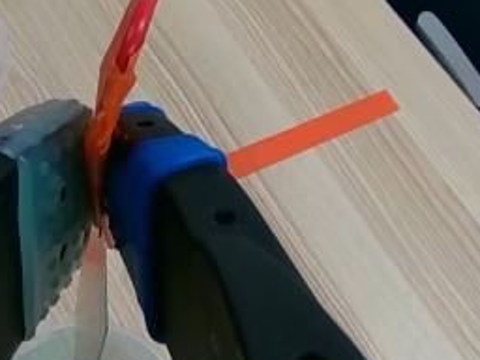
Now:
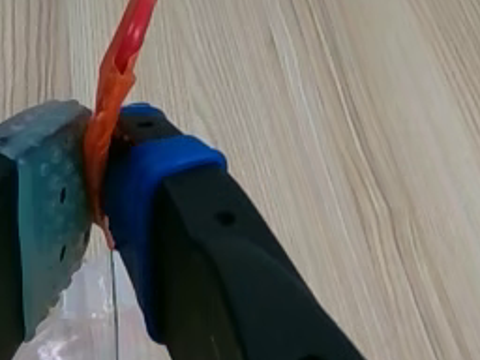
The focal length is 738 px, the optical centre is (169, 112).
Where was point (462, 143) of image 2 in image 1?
out of view
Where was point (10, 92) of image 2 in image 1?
out of view
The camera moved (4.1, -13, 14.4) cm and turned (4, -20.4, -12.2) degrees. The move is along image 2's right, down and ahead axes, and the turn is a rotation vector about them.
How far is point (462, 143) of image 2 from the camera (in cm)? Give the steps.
Same point in image 1: out of view, so can't triangulate
Depth by eye ~ 46.3 cm
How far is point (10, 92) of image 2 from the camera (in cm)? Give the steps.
Same point in image 1: out of view, so can't triangulate
Depth by eye ~ 47.5 cm
